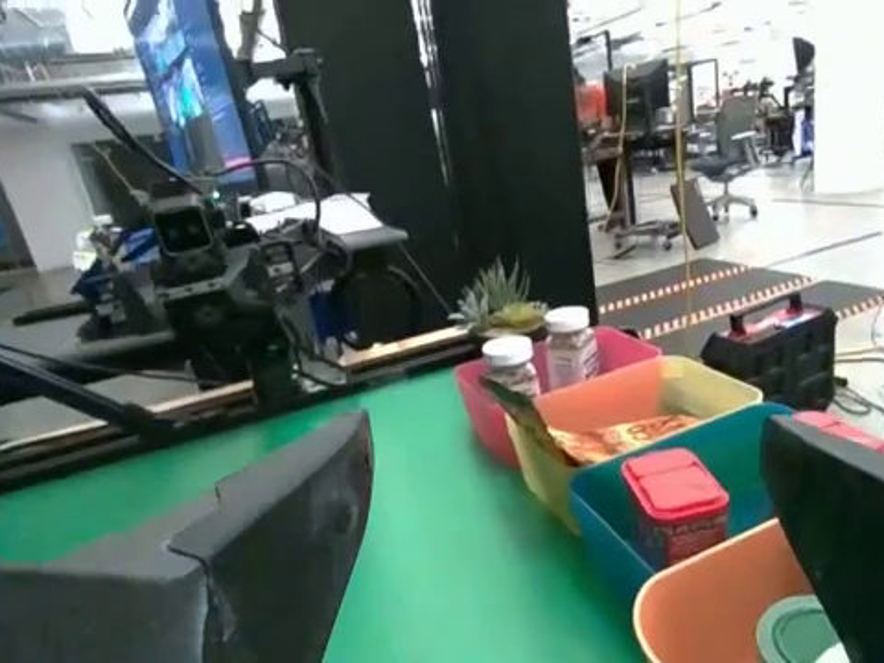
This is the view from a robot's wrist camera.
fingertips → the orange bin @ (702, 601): 0.23 m
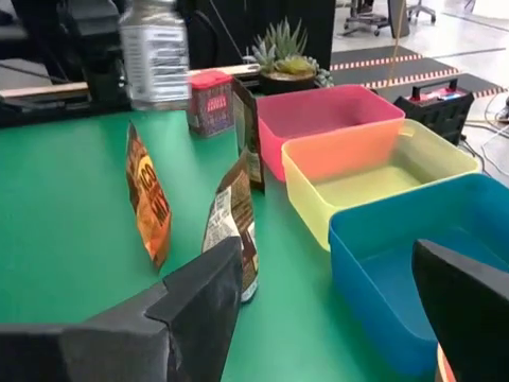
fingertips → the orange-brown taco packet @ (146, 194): 0.22 m
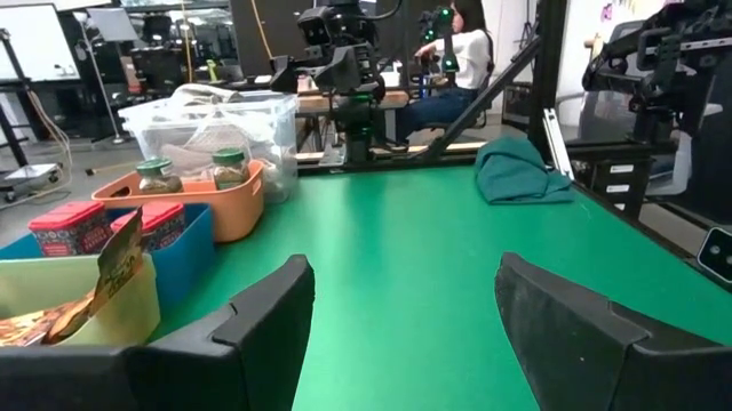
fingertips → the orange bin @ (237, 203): 0.45 m
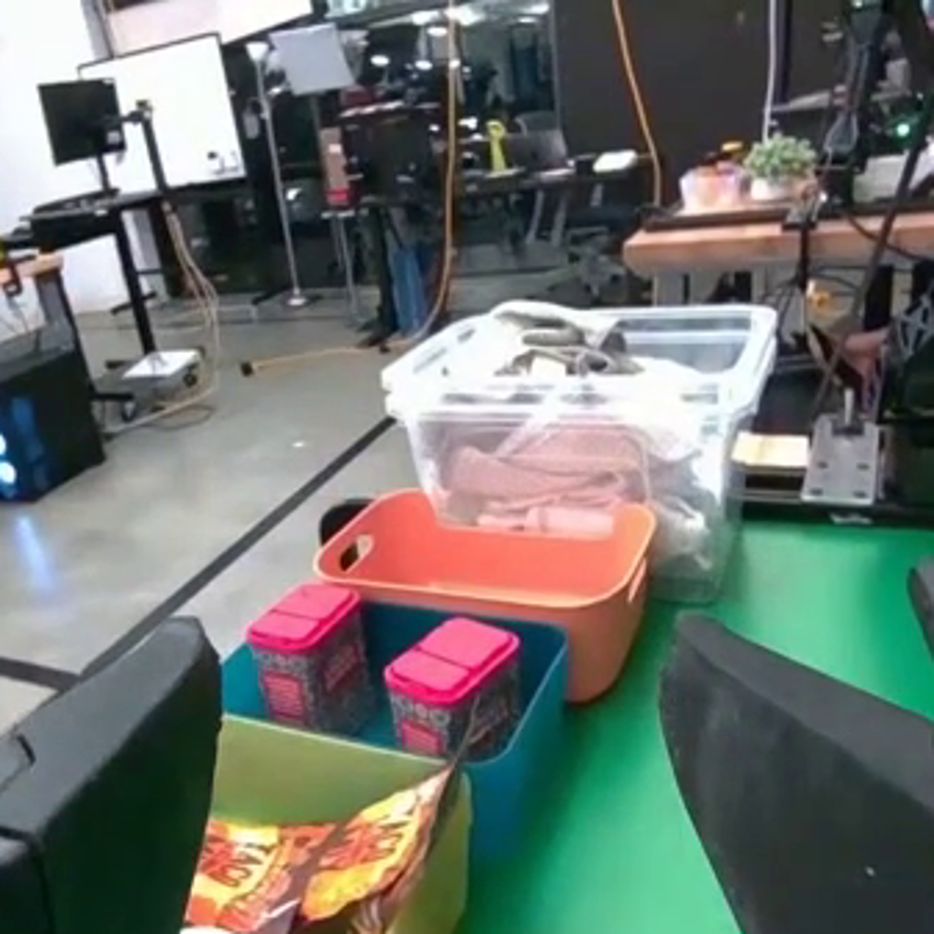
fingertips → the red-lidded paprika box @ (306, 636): 0.40 m
